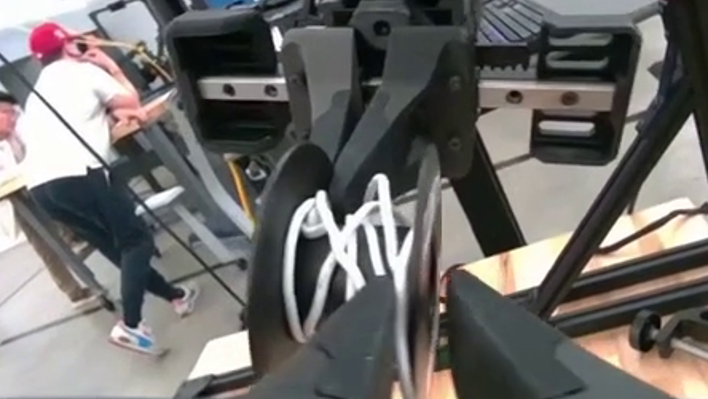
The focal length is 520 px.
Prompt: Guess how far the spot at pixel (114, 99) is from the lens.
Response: 8.5 ft.

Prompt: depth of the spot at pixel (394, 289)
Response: The spot at pixel (394, 289) sits about 0.3 ft away.

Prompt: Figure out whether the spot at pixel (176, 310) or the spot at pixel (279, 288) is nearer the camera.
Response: The spot at pixel (279, 288) is the nearer one.

